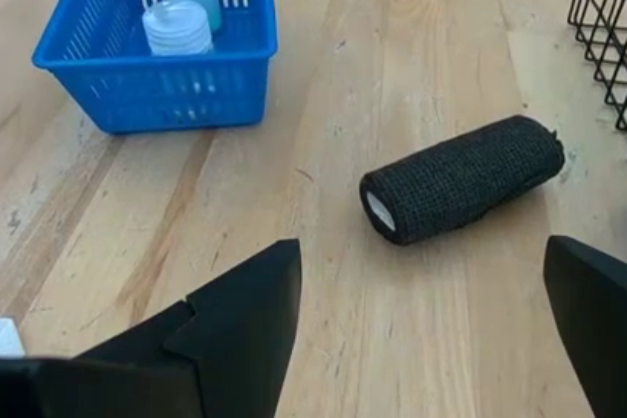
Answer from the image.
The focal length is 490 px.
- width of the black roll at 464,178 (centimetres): 4
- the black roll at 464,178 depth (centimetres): 24
